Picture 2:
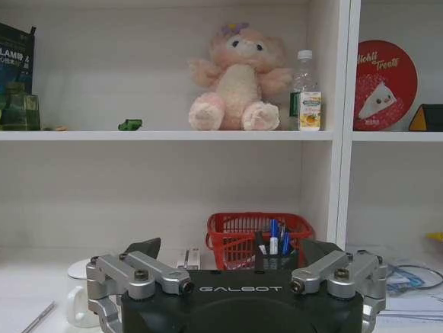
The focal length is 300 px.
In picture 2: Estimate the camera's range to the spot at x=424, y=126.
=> I'd say 0.741 metres.
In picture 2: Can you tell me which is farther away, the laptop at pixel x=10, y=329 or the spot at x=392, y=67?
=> The spot at x=392, y=67 is further away.
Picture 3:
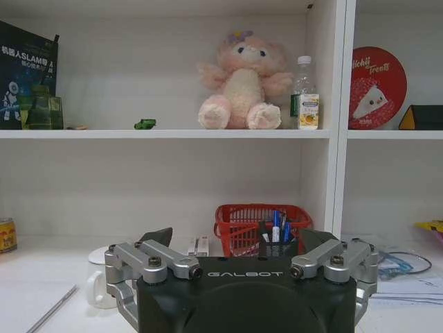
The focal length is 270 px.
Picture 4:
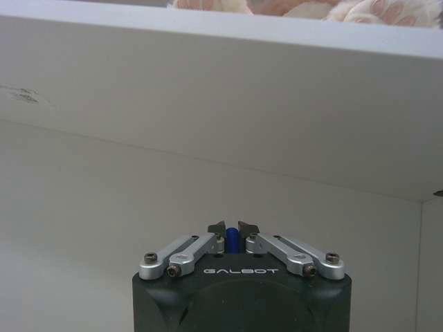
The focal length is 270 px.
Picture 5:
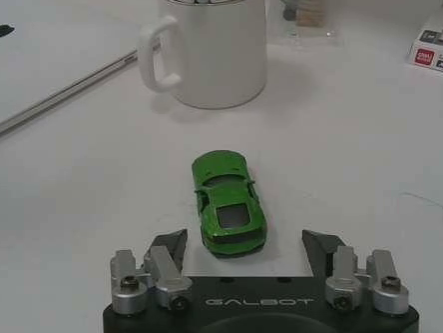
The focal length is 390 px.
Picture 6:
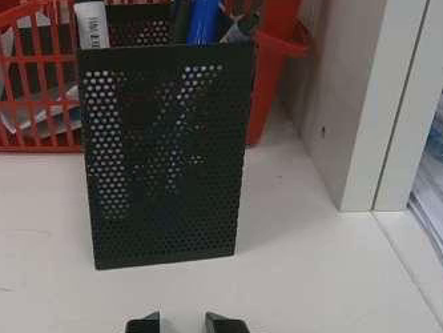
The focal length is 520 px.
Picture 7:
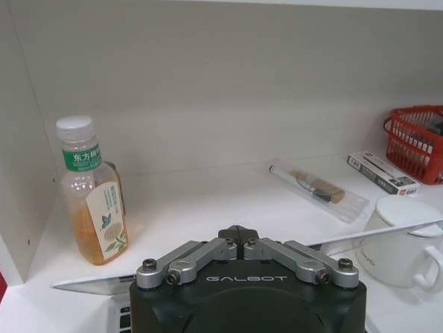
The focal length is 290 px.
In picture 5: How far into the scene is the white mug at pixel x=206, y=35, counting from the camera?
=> Around 0.291 metres.
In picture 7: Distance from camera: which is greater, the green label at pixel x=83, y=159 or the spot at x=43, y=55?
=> The spot at x=43, y=55 is further.
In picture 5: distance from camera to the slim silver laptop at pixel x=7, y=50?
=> About 0.406 metres.
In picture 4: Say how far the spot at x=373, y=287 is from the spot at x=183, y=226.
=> approx 0.211 metres
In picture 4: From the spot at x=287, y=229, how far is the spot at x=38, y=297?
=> Estimated: 0.302 metres.
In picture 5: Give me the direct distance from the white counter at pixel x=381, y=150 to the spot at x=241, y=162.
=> Around 0.117 metres, point to point.
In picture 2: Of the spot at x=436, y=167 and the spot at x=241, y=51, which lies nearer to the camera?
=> The spot at x=241, y=51 is nearer.
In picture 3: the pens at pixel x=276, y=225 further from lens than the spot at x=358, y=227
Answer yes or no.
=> no
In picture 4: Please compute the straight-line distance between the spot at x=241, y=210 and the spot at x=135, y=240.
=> Close to 0.129 metres.
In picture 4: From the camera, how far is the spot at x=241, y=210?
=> 0.317 metres, roughly.
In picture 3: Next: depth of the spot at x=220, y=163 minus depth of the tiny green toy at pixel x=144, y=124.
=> The spot at x=220, y=163 is 0.124 metres farther back.
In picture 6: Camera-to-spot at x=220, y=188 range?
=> 0.247 metres.
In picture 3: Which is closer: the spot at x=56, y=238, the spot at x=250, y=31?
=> the spot at x=250, y=31
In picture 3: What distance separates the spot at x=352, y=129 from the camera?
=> 0.749 metres from the camera.
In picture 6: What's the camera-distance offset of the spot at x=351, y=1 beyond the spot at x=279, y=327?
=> Around 0.067 metres, I think.
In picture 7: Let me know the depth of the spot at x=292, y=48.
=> Maybe 0.519 metres.
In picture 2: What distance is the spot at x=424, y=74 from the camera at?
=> Roughly 0.813 metres.
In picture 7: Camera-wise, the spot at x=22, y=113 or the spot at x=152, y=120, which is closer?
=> The spot at x=22, y=113 is the nearer one.
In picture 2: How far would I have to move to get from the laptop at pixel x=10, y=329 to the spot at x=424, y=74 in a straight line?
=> Best guess: 1.096 metres.
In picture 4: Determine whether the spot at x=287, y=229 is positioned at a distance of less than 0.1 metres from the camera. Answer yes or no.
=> no
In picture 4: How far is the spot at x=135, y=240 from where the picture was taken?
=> I'd say 0.317 metres.
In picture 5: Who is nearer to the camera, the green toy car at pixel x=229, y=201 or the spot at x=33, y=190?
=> The nearer one is the green toy car at pixel x=229, y=201.
